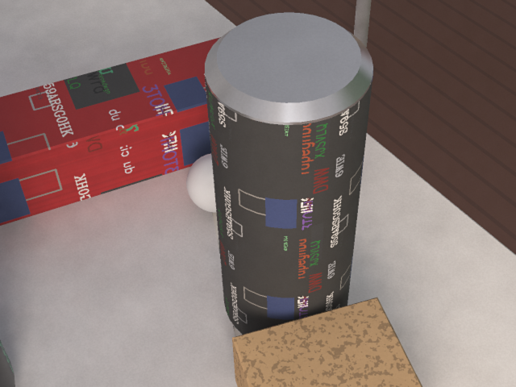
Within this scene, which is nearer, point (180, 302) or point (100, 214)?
point (180, 302)

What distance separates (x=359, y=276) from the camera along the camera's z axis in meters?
0.360

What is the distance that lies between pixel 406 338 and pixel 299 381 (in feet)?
0.228

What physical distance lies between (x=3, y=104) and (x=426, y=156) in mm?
1276

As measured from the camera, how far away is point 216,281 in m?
0.359

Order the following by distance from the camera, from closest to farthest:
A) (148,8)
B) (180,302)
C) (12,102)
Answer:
(180,302)
(12,102)
(148,8)

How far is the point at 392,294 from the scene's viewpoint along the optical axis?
1.160 feet

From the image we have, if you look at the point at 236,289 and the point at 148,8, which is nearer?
the point at 236,289

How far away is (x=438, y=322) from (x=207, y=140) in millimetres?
141

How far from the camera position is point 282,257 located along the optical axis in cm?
28.5

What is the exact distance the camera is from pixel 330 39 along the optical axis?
0.842 feet

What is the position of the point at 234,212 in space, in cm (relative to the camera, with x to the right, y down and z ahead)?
(-0.8, 0.7, 27.8)

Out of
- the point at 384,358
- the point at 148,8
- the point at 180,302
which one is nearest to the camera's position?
the point at 384,358

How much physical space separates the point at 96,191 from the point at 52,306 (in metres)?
0.065

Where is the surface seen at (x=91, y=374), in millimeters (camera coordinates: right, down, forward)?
(-68, 74, 329)

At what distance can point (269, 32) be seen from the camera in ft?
0.852

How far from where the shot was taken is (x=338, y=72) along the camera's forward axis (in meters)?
0.246

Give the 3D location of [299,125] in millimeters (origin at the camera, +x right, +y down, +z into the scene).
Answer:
(12, -20, 238)

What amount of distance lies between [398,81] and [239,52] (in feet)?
4.995

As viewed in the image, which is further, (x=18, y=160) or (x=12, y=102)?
(x=12, y=102)

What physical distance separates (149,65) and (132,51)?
0.255 ft

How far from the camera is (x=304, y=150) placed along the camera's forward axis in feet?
0.807

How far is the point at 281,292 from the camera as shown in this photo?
0.300 meters
